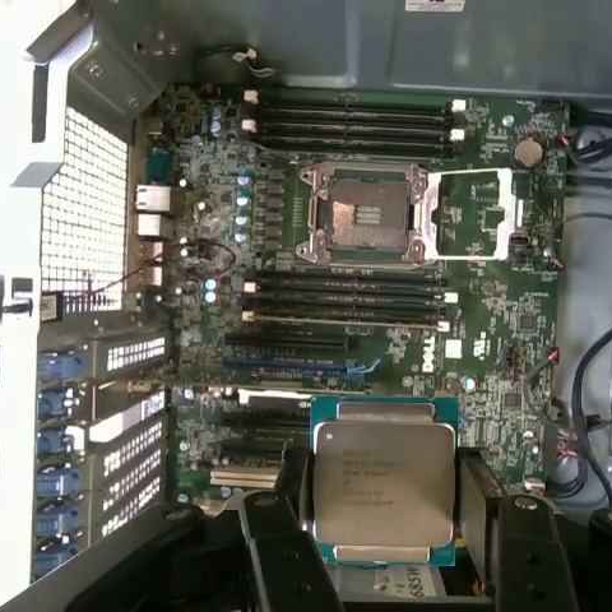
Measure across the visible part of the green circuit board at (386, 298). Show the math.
Physical span ≈ 28.3 cm
Endpoints: (171, 292), (556, 303)
Span in pixels = √((556 − 171)² + (303 − 292)²) = 385 px
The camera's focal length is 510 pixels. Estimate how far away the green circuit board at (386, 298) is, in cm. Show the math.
Distance from the camera = focal length × physical span ÷ span in pixels = 510 × 28.3 ÷ 385 = 37.5 cm
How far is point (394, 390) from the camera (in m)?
0.377
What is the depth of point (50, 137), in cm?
24.0
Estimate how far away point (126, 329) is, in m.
0.326
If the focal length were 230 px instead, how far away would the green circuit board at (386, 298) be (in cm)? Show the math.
Distance from the camera = focal length × physical span ÷ span in pixels = 230 × 28.3 ÷ 385 = 16.9 cm
